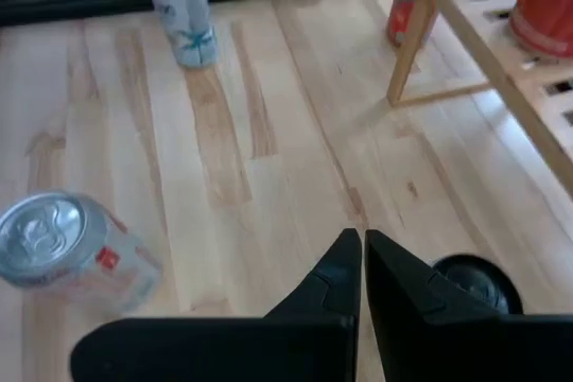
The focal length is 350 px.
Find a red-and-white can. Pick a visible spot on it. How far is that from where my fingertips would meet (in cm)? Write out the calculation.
Where the fingertips would meet: at (370, 246), depth ≈ 10.9 cm
Red-and-white can: at (73, 256), depth ≈ 20.8 cm
Forward = object depth − fingertip depth = 20.8 − 10.9 = 9.9 cm
Right of the fingertips ≈ -17.1 cm
Down from the fingertips ≈ 2.3 cm
Straight-line distance = √(forward² + right² + down²) = √(9.9² + (-17.1)² + 2.3²) = 19.9 cm
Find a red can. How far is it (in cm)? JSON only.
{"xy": [558, 27], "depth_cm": 23.5}
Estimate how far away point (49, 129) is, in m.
0.379
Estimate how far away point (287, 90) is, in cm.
44.0
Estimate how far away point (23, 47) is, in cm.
43.2
